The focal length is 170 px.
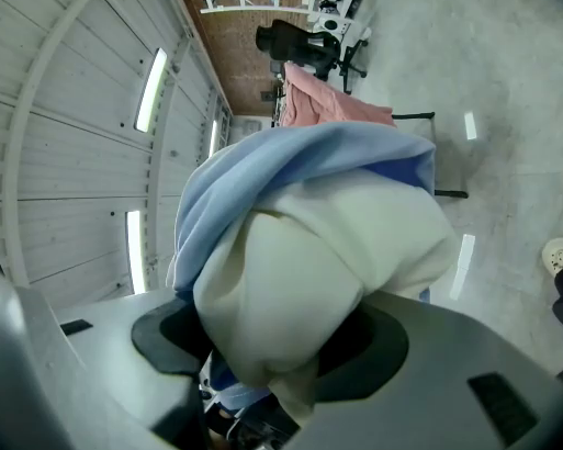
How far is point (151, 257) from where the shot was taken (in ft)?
7.814

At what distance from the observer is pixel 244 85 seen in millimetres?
3462

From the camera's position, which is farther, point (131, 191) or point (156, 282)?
point (156, 282)

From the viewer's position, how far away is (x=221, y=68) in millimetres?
2755

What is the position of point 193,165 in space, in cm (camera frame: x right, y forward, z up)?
(-222.3, 367.1, 147.5)

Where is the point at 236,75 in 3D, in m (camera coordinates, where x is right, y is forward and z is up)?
(-1.085, 3.038, 3.704)

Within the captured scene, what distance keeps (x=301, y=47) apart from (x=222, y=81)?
3519mm

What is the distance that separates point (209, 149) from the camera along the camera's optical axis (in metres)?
3.711

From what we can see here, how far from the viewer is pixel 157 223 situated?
7.635ft

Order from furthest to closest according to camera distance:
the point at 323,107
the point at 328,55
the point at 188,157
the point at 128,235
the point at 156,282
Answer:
1. the point at 188,157
2. the point at 156,282
3. the point at 128,235
4. the point at 328,55
5. the point at 323,107

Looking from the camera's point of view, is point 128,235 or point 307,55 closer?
point 307,55

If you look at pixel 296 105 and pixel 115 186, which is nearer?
pixel 296 105

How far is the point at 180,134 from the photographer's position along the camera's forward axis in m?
2.806

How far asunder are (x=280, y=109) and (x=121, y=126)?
12.447ft

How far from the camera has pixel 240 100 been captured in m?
4.251

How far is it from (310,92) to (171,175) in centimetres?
322.0

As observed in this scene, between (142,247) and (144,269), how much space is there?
384 millimetres

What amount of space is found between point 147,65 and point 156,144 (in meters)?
1.275

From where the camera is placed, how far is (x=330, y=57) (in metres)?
1.103

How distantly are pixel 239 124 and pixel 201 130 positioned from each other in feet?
5.702

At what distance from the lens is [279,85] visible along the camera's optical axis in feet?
11.226

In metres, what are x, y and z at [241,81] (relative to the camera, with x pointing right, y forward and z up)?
(-1.002, 3.316, 3.741)

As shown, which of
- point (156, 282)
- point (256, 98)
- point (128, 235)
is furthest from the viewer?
point (256, 98)
